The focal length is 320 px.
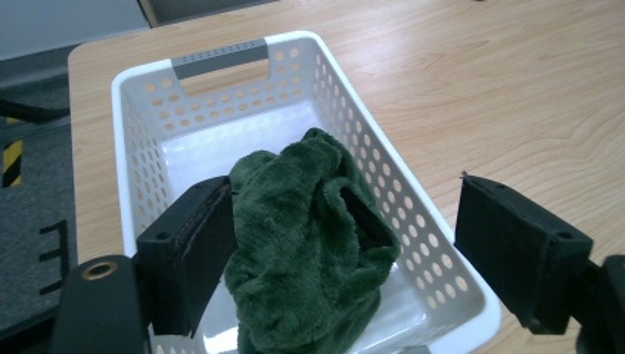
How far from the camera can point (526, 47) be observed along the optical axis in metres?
0.40

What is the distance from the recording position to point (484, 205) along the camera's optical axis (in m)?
0.09

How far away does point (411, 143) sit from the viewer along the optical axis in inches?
12.24

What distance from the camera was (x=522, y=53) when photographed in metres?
0.39

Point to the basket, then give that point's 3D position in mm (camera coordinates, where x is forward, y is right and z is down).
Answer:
[146,84], at (256, -134, -74)

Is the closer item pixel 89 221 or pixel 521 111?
pixel 89 221

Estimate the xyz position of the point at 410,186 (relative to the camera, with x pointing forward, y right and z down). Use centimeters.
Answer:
(19.9, 6.1, 0.6)

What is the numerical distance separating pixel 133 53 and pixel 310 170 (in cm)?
31.9

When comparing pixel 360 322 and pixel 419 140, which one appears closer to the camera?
pixel 360 322

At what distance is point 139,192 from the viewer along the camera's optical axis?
20.8 cm

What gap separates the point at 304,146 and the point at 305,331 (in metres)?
0.10

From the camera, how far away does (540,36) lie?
411 millimetres

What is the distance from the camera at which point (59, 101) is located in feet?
3.73

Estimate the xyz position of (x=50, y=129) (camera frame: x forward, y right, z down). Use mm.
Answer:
(1072, -885, -163)

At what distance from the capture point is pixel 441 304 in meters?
0.20

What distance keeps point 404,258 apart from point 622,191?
22.4cm

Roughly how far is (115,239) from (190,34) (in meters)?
0.27

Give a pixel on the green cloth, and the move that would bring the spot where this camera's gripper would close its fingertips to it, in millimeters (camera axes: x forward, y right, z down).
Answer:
(298,244), offset (48, -17, 26)

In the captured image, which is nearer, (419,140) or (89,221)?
(89,221)
